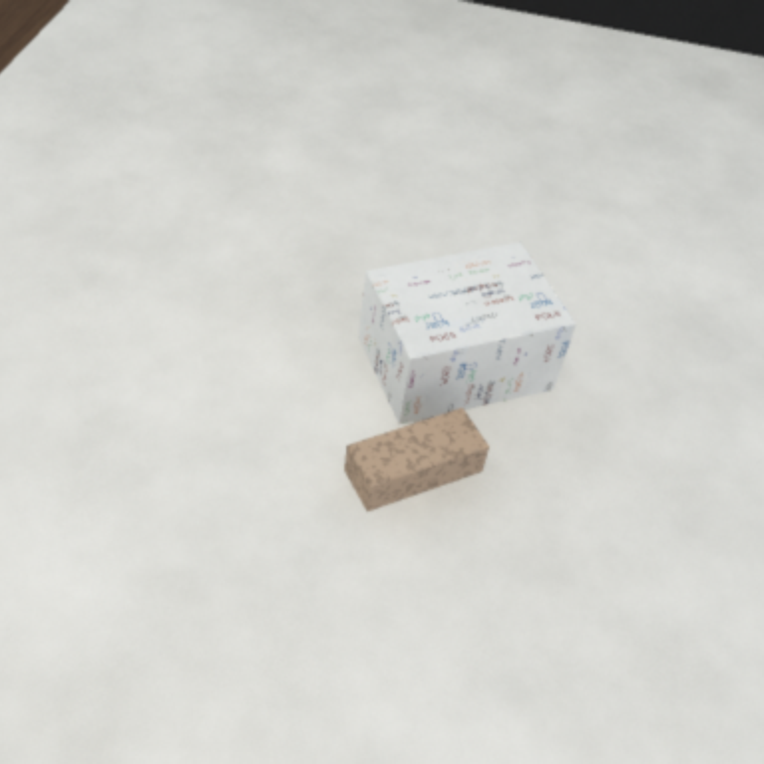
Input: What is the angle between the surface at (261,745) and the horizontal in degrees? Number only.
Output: 0
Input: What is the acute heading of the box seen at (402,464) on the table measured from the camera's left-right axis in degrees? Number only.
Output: 26
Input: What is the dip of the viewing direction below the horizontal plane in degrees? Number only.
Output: 48
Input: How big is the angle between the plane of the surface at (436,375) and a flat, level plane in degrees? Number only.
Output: 90
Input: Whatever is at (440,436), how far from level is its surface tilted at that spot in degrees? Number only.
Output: 0
